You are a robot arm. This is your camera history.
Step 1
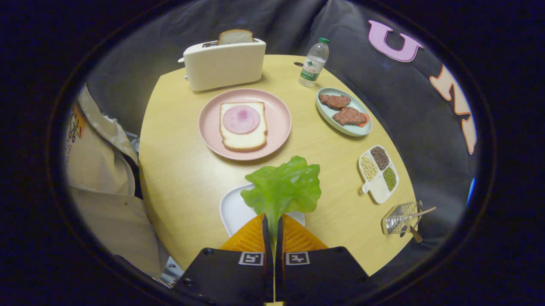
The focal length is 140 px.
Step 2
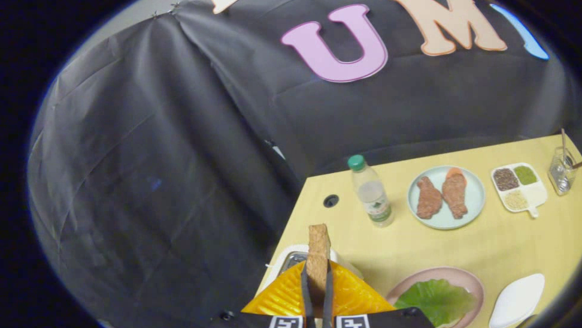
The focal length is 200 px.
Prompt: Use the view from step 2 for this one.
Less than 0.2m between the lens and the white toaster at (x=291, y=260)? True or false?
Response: false

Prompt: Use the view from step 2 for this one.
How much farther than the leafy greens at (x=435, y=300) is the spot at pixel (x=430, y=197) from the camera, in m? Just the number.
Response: 0.198

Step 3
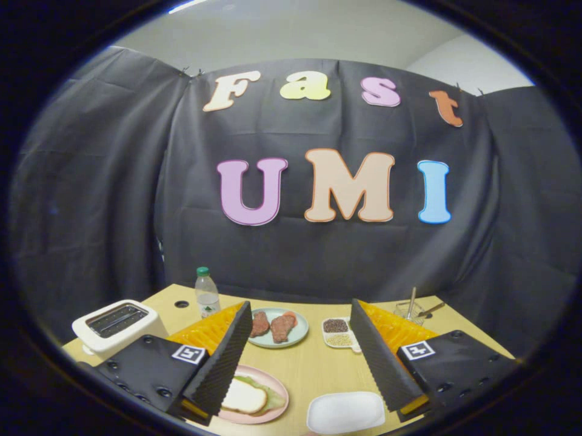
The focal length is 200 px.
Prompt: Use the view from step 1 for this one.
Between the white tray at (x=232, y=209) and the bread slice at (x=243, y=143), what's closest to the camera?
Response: white tray

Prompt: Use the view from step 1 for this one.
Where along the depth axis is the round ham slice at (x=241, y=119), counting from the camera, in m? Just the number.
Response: 0.285

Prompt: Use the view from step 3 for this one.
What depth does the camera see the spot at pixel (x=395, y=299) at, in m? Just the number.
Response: 0.697

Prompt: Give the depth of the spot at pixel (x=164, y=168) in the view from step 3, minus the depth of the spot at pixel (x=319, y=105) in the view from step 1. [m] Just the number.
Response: 0.428

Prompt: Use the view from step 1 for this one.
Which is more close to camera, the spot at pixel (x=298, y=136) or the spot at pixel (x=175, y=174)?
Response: spot at pixel (x=175, y=174)

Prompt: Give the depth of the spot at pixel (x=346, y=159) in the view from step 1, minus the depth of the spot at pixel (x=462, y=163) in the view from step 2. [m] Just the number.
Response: -0.094

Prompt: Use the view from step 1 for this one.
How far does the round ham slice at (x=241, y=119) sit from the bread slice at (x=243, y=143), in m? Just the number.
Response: 0.063

